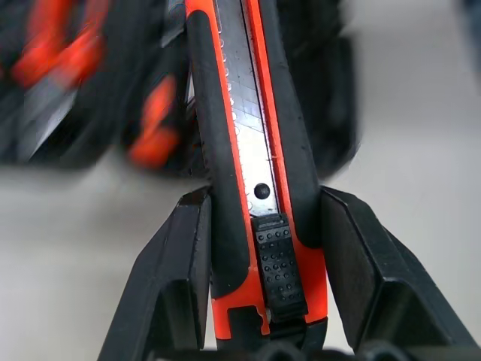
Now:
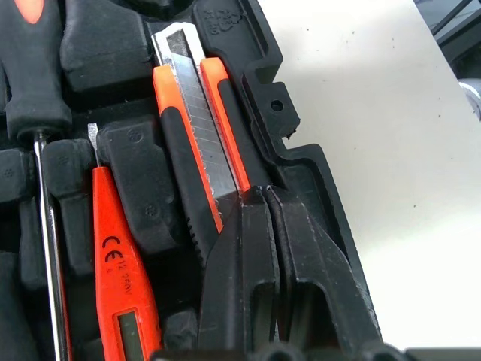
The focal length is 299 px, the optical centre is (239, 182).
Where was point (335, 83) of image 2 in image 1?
[382, 24]
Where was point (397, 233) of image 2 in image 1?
[394, 105]
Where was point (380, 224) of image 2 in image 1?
[385, 98]
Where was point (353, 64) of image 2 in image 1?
[398, 18]
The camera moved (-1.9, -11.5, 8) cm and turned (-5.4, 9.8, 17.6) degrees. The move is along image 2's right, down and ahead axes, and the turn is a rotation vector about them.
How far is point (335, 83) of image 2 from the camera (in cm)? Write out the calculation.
Match in image 1: (382, 24)
Lens distortion: small
Without the rotation = (382, 24) rotated by (5.4, -9.8, -17.6) degrees = (273, -34)
Shift in y = -34 - 83 = -117 px
Pixels from centre = -34 - 182 = -216 px
Depth = (focal length * move down - pixels from centre * move ahead) / shift = (299 * (-11.5) - (-216) * 8) / (-117) = (-3438.5 - (-1728)) / (-117) = -1710.5 / (-117) = 14.6 cm
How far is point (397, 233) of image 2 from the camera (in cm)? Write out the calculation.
Match in image 1: (394, 105)
Lens distortion: small
Without the rotation = (394, 105) rotated by (5.4, -9.8, -17.6) degrees = (306, 45)
Shift in y = 45 - 233 = -188 px
Pixels from centre = 45 - 182 = -137 px
Depth = (focal length * move down - pixels from centre * move ahead) / shift = (299 * (-11.5) - (-137) * 8) / (-188) = (-3438.5 - (-1096)) / (-188) = -2342.5 / (-188) = 12.5 cm
